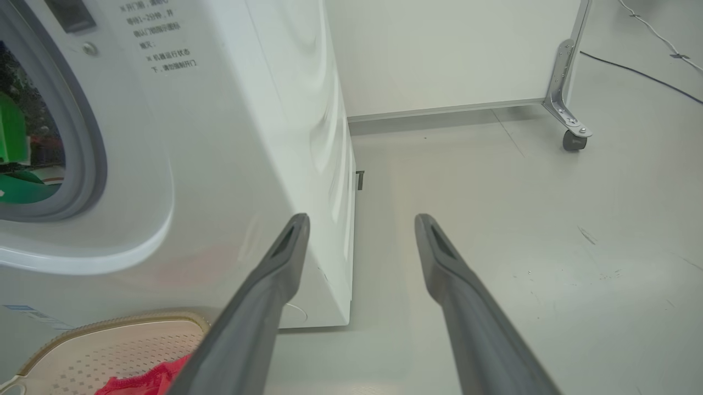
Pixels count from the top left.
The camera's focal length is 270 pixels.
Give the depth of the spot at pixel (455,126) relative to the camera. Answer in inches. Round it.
around 34 inches

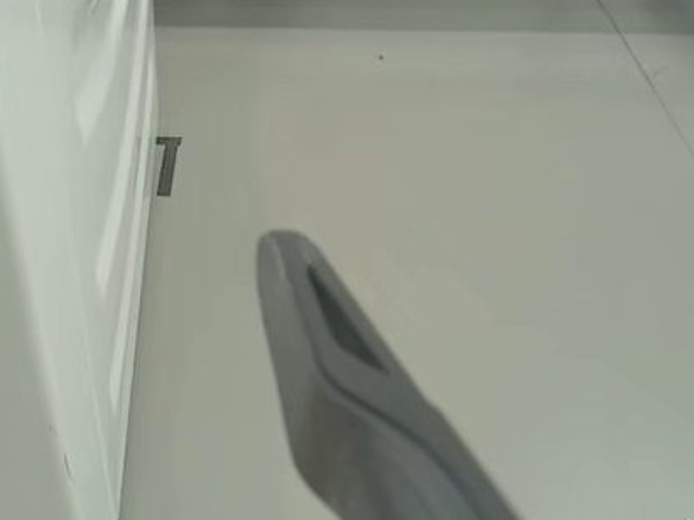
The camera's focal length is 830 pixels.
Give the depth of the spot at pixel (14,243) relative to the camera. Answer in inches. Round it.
around 9 inches

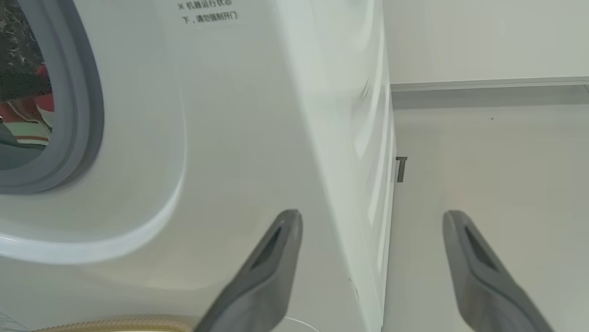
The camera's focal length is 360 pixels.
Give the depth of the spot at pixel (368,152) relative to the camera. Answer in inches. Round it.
around 16 inches

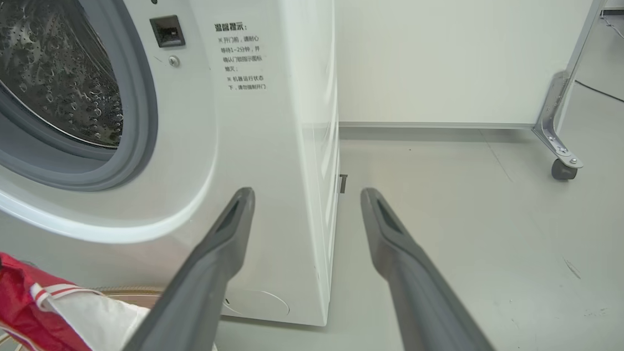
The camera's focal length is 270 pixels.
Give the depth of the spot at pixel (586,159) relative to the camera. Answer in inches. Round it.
around 31 inches

